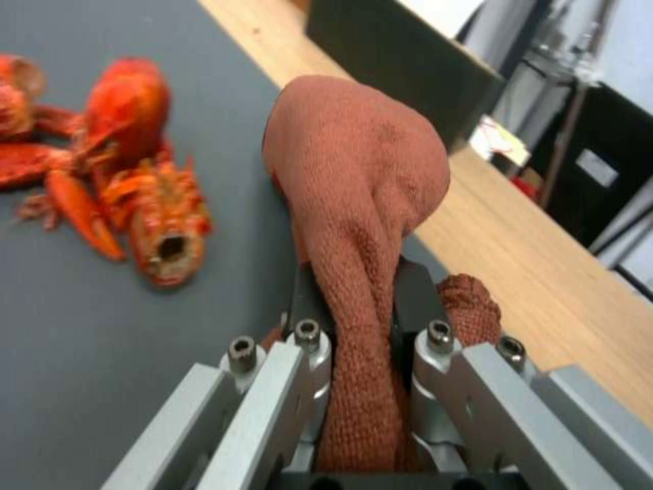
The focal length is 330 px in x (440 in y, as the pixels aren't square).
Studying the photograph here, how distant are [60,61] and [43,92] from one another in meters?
0.038

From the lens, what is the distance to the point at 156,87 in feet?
0.562

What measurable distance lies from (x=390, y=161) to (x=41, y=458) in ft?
0.480

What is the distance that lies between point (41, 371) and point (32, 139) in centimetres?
11.6

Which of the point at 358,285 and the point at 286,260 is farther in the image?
the point at 286,260

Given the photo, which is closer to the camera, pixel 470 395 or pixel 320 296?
pixel 470 395

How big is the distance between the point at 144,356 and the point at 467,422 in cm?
13.4

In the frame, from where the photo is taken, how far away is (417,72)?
1.514 feet

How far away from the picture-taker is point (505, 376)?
0.227ft

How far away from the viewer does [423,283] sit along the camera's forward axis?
0.113m

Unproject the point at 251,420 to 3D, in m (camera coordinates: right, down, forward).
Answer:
(-0.015, 0.025, 0.064)

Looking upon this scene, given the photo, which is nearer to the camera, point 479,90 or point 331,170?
point 331,170

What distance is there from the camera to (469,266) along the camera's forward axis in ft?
1.074

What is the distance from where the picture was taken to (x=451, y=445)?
0.089m

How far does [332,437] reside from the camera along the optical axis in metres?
0.087

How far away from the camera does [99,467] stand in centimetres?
11.8

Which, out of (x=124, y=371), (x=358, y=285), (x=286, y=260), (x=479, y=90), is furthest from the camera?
(x=479, y=90)

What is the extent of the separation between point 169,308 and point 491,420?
14.8cm

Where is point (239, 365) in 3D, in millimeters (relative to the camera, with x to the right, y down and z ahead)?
(-23, 23, 87)

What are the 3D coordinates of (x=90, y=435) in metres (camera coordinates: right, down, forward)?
(-0.088, 0.052, 0.122)

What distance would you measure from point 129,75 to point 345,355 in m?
0.153

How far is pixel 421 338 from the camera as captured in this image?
0.297ft

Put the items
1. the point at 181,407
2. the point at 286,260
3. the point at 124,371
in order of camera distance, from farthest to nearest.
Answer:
the point at 286,260 > the point at 124,371 > the point at 181,407
